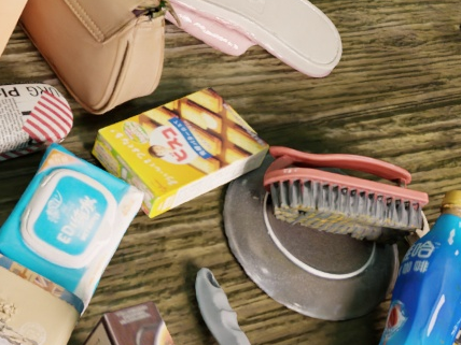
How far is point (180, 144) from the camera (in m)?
0.868
